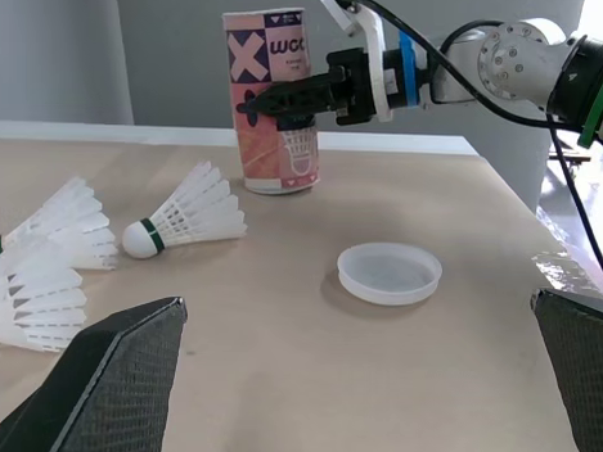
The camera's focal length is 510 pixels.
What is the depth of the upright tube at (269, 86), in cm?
42.4
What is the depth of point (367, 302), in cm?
30.8
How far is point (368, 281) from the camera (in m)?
0.323
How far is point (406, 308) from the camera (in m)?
0.302
